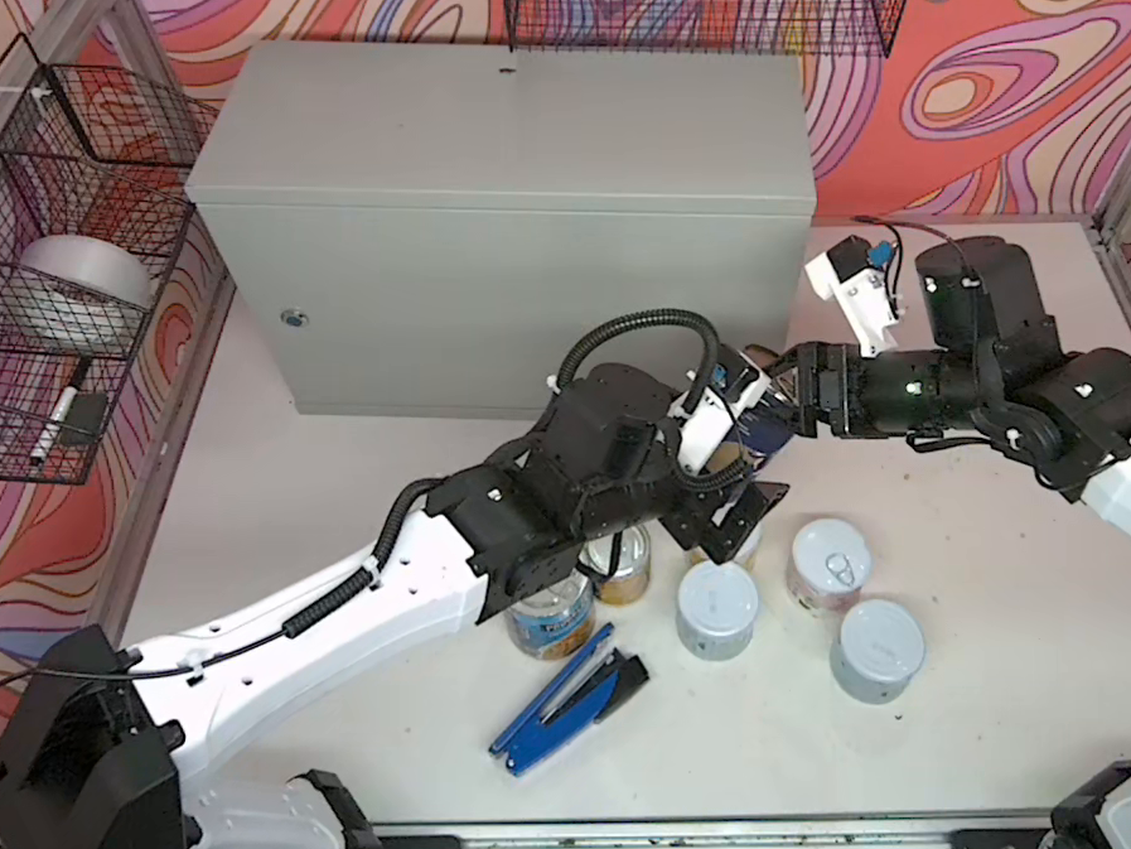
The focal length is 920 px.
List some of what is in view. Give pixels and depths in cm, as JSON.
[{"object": "white tape roll", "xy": [66, 288], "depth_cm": 69.8}]
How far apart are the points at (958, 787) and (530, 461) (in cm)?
51.2
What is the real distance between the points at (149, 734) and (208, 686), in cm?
3.1
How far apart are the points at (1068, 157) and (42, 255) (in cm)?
117.2
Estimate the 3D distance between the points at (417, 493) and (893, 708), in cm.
52.9
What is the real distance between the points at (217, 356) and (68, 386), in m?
0.358
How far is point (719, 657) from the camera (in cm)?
85.9
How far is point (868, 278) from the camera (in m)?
0.677
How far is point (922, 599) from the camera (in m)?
0.903
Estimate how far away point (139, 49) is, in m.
1.024
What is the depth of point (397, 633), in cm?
50.7
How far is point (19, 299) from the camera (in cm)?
72.0
